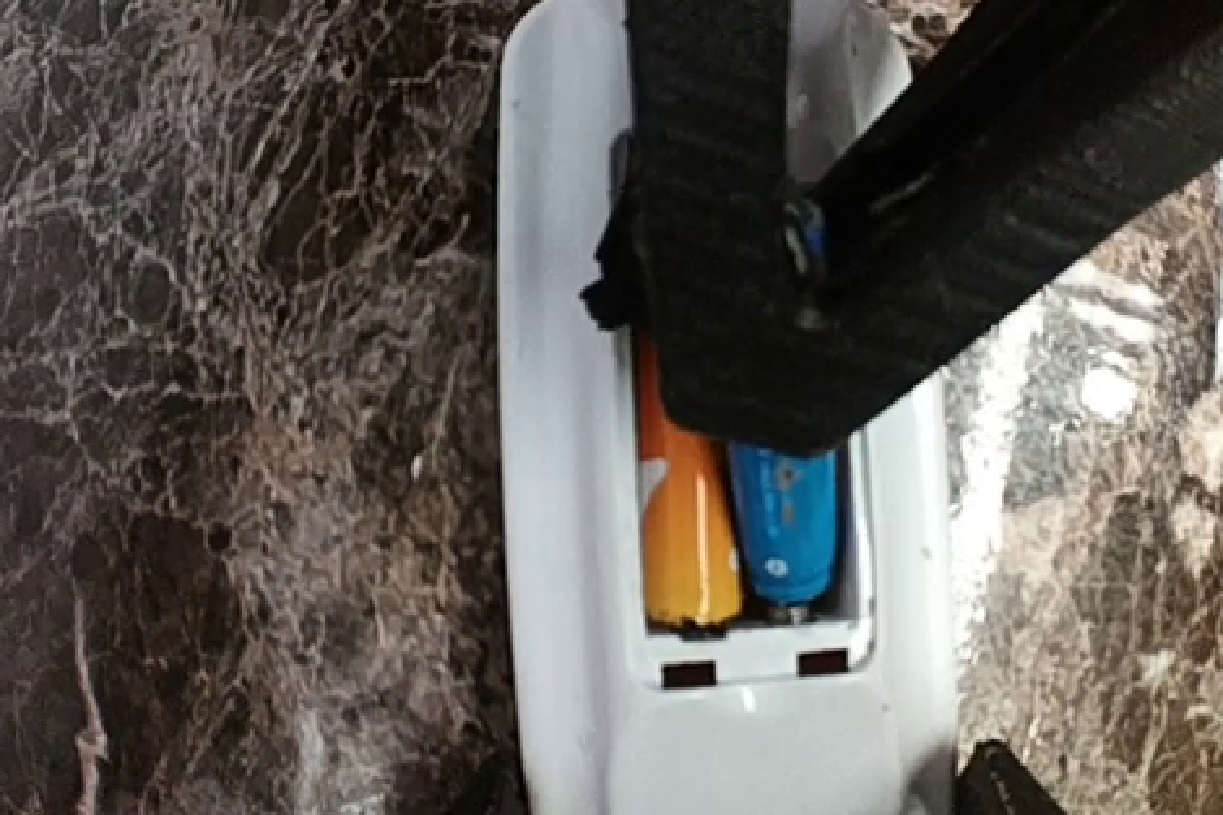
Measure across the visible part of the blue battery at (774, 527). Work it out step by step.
Real span ~ 1.0 cm
Endpoints: (737, 527), (839, 527)
Span in the image = 839 - 737 = 102 px
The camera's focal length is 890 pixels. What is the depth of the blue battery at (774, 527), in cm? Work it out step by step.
Distance from the camera = focal length * real span / span in the image = 890 * 1.0 / 102 = 8.7 cm
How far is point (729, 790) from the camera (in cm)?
8.1
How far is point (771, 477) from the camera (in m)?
0.09
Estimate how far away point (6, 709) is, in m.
0.09
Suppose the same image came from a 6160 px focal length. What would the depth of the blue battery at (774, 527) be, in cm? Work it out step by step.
Distance from the camera = focal length * real span / span in the image = 6160 * 1.0 / 102 = 60.4 cm
